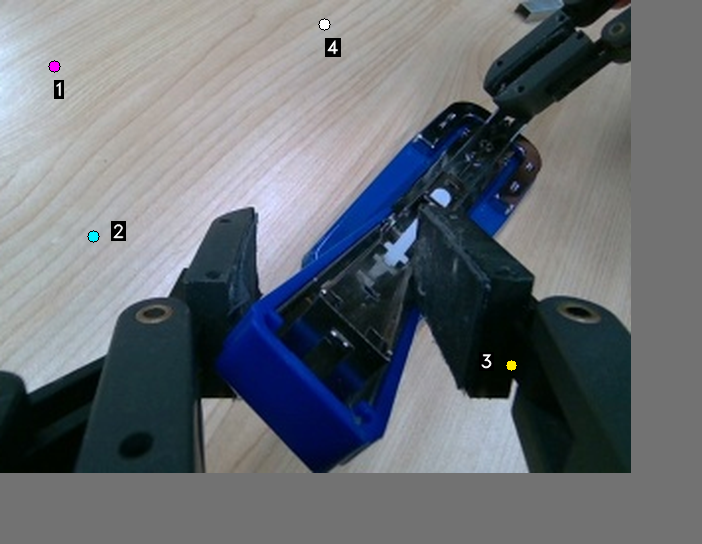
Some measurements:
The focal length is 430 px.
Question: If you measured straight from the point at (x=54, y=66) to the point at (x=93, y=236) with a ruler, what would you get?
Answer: ~96mm.

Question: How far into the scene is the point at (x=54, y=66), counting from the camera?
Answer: ~194mm.

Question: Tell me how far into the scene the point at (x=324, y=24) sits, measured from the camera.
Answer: ~254mm.

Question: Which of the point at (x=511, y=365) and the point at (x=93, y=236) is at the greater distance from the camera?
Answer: The point at (x=93, y=236).

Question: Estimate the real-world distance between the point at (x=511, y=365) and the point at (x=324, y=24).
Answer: ~234mm.

